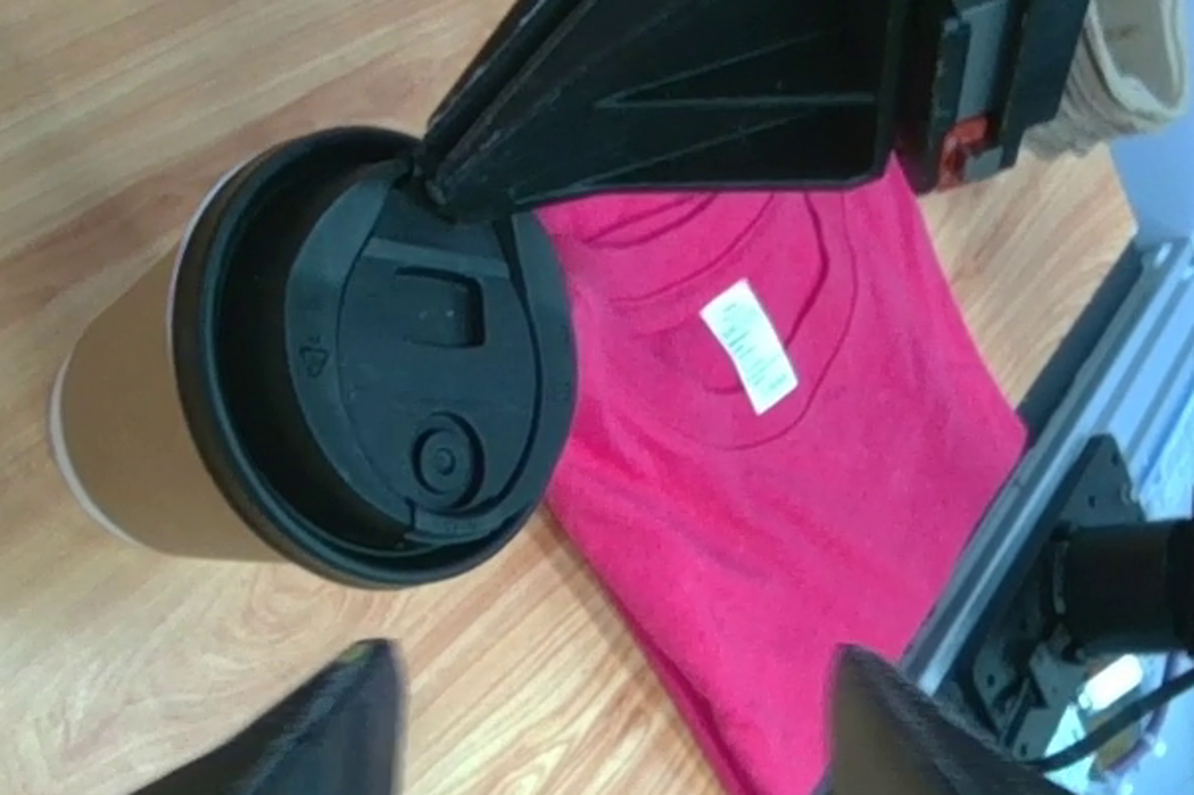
- the black lid at (375, 332) real width (mm): 77
- the red cloth at (764, 526) or the black lid at (375, 332) in front: black lid
